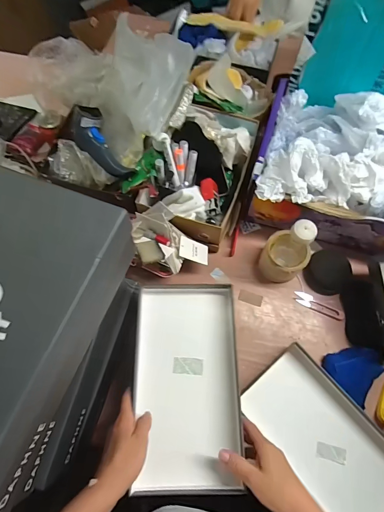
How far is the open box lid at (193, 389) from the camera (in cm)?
50.9
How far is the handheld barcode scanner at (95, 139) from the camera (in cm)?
63.2
